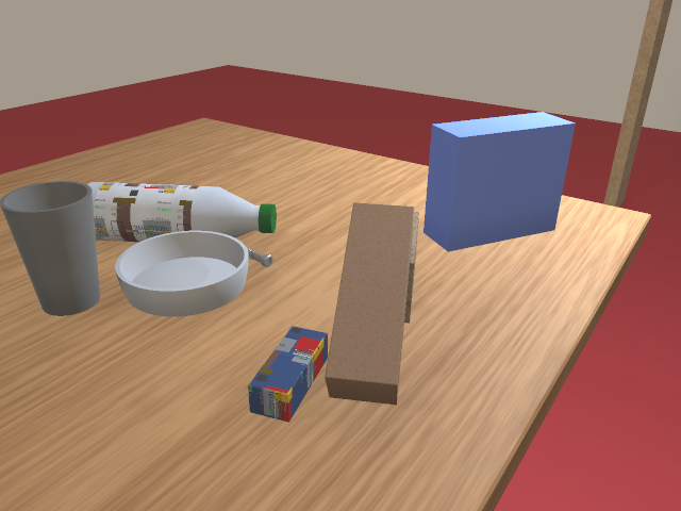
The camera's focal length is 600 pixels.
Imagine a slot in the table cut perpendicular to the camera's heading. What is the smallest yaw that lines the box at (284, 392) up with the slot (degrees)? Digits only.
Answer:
71
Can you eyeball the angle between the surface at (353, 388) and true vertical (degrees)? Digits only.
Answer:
29
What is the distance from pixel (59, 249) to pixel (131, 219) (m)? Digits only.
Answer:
0.13
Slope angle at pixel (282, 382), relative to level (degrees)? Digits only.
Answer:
0
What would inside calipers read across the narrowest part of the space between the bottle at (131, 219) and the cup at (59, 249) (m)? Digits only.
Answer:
0.07
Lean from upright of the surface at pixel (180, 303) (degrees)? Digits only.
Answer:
10
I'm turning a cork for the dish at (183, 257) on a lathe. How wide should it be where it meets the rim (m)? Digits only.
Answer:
0.11
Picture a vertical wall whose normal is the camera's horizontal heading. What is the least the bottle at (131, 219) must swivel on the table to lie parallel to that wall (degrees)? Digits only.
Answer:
5
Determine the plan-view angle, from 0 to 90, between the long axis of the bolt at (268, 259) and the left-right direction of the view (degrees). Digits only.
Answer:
36
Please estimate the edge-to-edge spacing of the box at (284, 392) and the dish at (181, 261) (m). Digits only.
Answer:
0.09
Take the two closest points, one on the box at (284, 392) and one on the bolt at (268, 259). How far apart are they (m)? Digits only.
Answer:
0.14
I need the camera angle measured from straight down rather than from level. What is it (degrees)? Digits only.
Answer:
63
